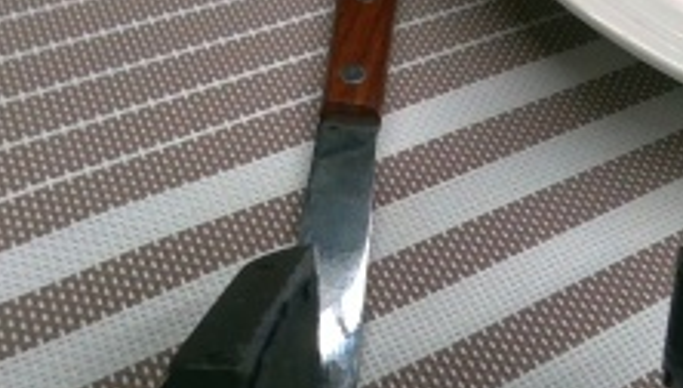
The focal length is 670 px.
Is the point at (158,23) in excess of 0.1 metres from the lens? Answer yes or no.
Yes.
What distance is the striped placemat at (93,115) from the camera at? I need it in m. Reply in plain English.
0.158 metres from the camera.
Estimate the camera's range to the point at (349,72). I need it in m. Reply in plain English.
It's about 0.153 metres away.
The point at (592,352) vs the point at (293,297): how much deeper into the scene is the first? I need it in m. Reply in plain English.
About 0.038 metres further away.
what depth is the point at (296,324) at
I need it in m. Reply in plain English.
Around 0.085 metres.
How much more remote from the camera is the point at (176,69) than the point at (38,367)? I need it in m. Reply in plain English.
About 0.040 metres.
